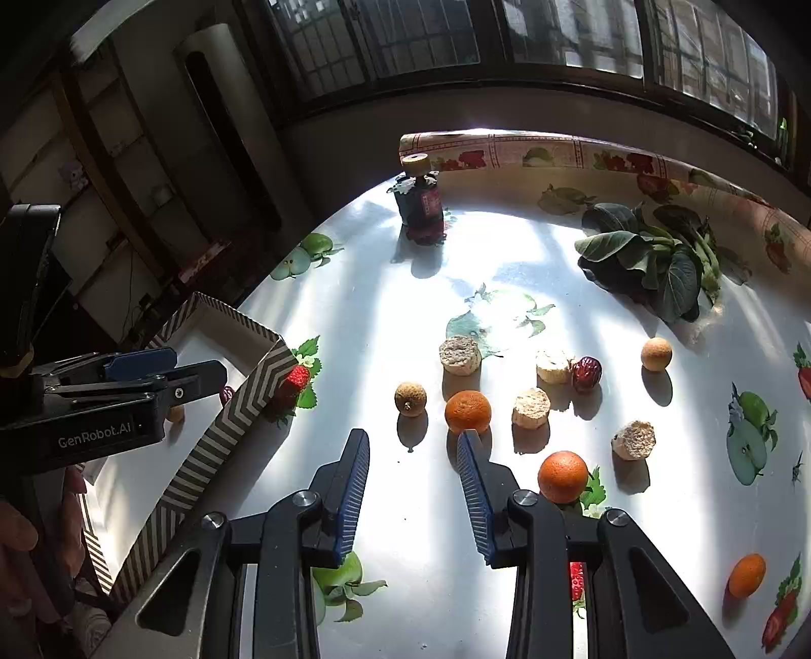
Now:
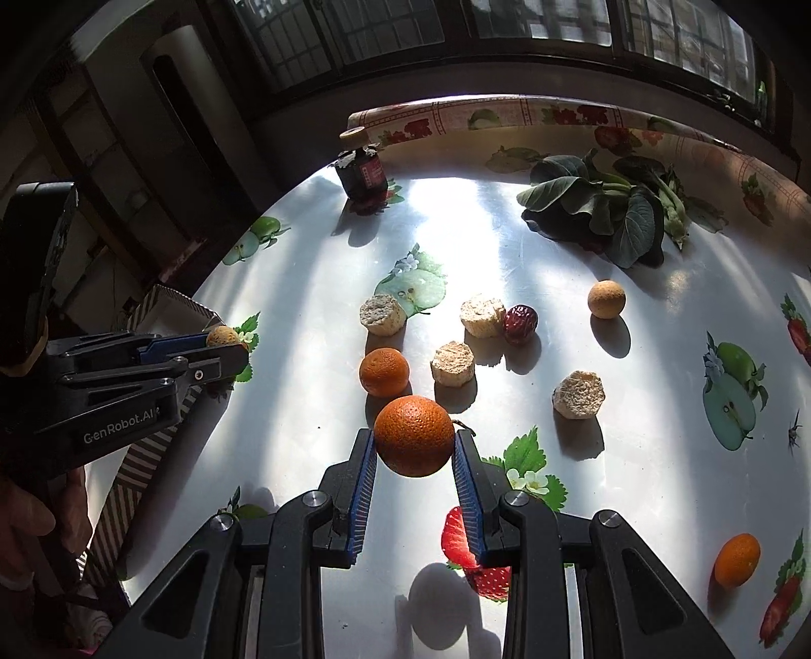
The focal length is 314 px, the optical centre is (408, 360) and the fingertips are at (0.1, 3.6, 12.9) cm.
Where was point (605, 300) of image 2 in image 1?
[657, 356]
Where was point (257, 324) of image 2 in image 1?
[318, 348]
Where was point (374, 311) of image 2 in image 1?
[455, 352]
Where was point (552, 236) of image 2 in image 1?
[606, 287]
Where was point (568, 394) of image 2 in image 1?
[628, 440]
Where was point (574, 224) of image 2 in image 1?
[626, 277]
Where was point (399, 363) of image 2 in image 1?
[486, 406]
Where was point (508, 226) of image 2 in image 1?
[565, 272]
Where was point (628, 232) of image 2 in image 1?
[672, 288]
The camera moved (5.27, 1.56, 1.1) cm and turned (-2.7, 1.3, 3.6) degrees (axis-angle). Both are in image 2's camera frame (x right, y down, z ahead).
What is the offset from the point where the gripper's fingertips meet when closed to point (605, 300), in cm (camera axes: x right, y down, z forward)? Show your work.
Same point in image 1: (657, 356)
Lens distortion: too large to triangulate
Depth by eye ≈ 17.2 cm
Right of the camera ≈ 12.9 cm
Down from the camera ≈ -3.9 cm
From the fingertips = (right, down, depth) − fingertips = (12.9, -3.9, 17.2) − (0.1, 3.6, 12.9) = (12.8, -7.5, 4.3) cm
Would closing now pinch that exact spot? no
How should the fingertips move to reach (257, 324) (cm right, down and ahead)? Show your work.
Same point in image 1: (318, 348)
Lens distortion: too large to triangulate
Depth by eye ≈ 28.0 cm
Right of the camera ≈ -14.7 cm
Down from the camera ≈ -3.6 cm
From the fingertips = (right, down, depth) − fingertips = (-14.7, -3.6, 28.0) − (0.1, 3.6, 12.9) = (-14.8, -7.2, 15.1) cm
Would closing now pinch that exact spot? no
